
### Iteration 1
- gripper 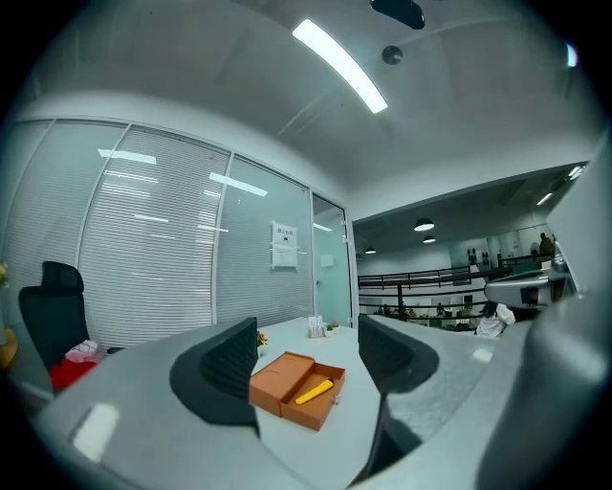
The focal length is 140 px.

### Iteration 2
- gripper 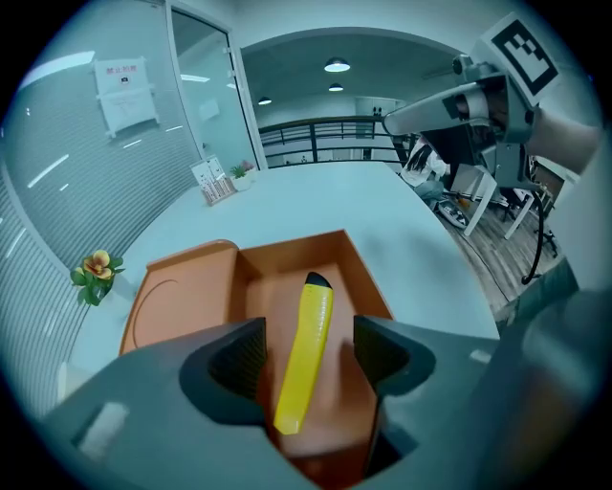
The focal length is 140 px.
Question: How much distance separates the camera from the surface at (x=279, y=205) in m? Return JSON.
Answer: {"result_m": 0.33}

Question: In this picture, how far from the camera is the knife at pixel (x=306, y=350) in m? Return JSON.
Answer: {"result_m": 0.11}

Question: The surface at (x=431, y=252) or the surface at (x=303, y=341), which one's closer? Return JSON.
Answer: {"result": "surface at (x=303, y=341)"}

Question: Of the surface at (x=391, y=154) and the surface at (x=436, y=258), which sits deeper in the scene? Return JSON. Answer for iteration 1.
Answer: {"result": "surface at (x=436, y=258)"}

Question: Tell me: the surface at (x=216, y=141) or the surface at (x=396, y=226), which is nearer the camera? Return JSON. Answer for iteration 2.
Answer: {"result": "surface at (x=396, y=226)"}

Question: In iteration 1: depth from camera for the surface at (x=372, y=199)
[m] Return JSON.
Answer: {"result_m": 2.30}

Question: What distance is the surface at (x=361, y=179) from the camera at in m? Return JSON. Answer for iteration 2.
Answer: {"result_m": 0.38}

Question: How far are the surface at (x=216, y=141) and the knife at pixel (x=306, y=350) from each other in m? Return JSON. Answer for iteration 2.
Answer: {"result_m": 2.24}

